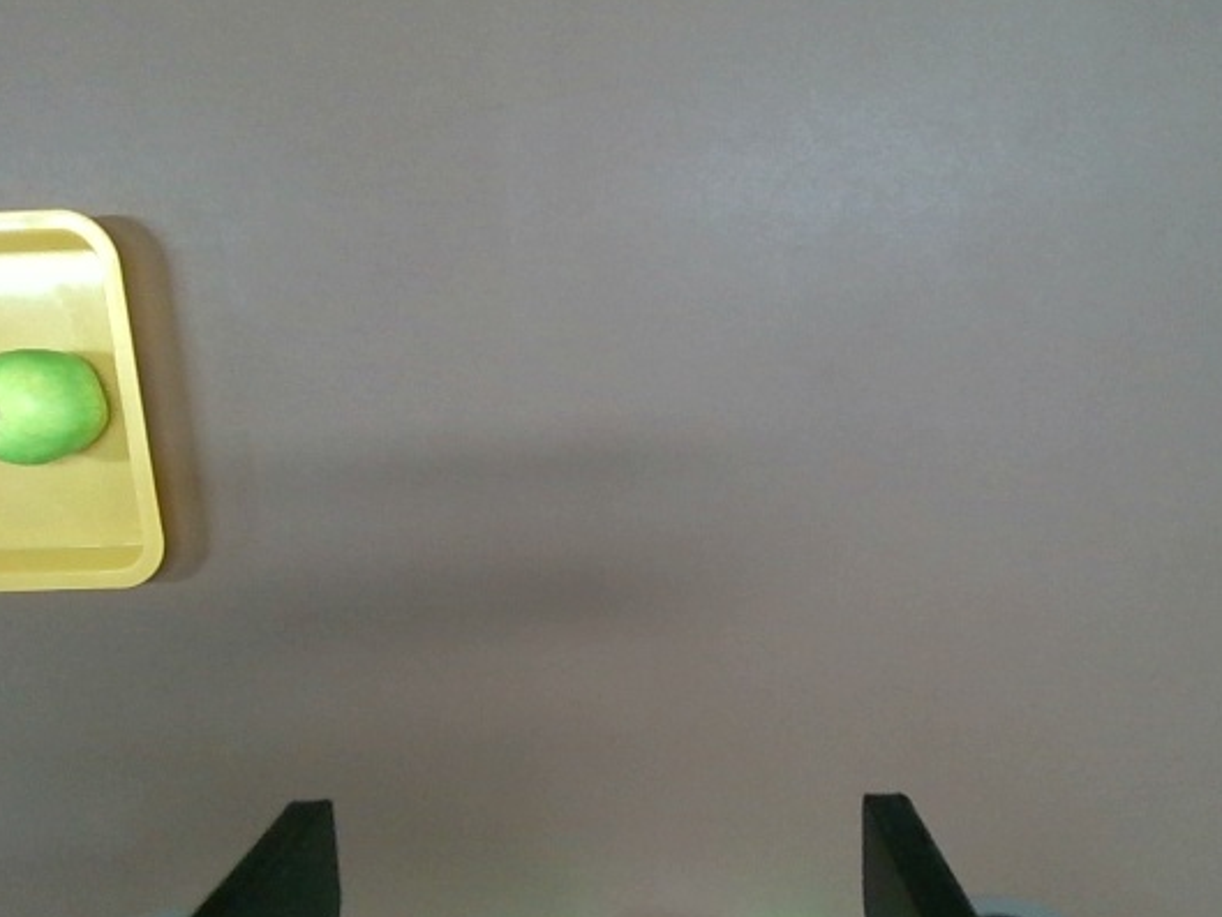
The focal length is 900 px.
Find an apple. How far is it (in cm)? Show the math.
Location: (28, 405)
Opposite edges: (32, 349), (32, 465)
Apparent size = 465 - 349 = 116 px
Physical size ≈ 7.7 cm
Distance = focal length · physical size / apparent size = 900 · 7.7 / 116 = 59.7 cm
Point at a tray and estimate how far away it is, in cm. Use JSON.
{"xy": [56, 555], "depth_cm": 66.1}
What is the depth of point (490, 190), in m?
0.60
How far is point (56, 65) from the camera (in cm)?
59.6
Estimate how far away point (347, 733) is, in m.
0.70
